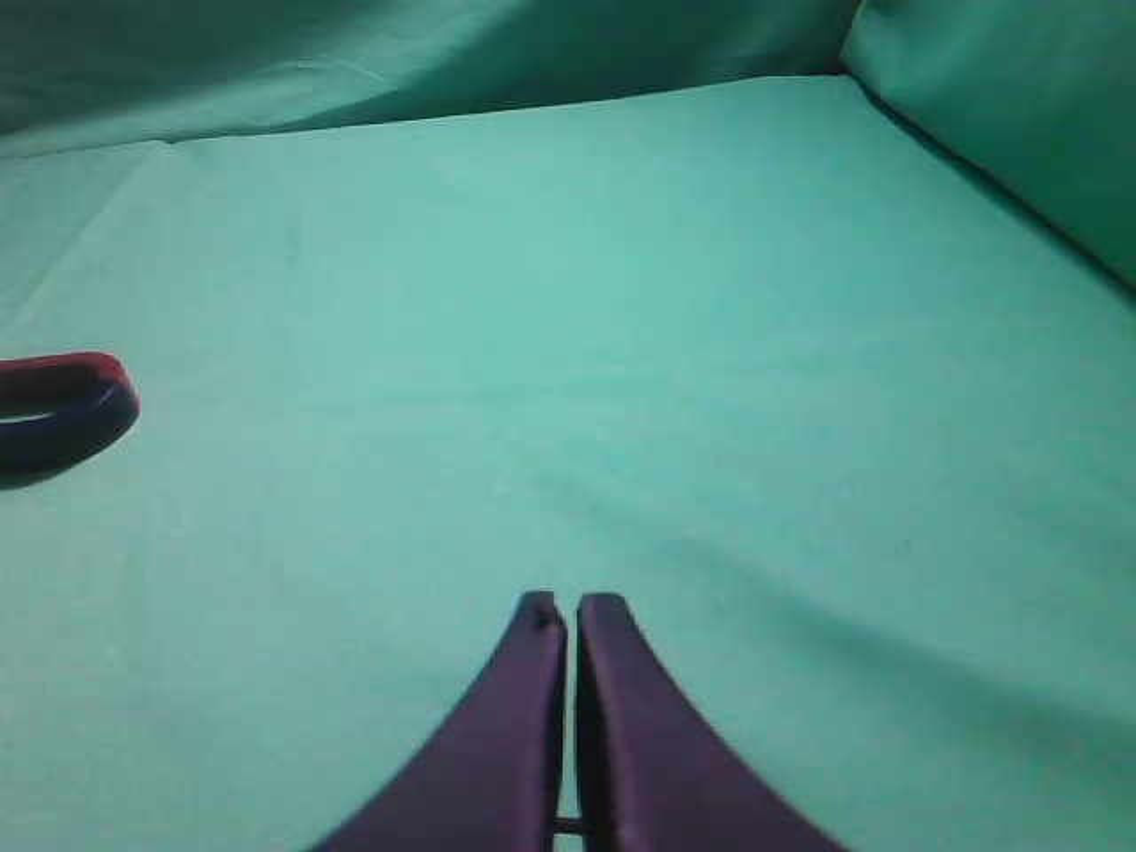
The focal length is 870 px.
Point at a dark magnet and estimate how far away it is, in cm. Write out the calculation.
Position in the image: (63, 409)
Edge pixels: (62, 356), (72, 467)
Size in the image = √((72 - 62)² + (467 - 356)²) = 111 px
True size ≈ 4.9 cm
Depth = focal length · true size / size in the image = 870 · 4.9 / 111 = 38.4 cm
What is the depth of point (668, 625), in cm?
27.2
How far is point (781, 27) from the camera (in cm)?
61.3
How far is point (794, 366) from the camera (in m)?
0.362
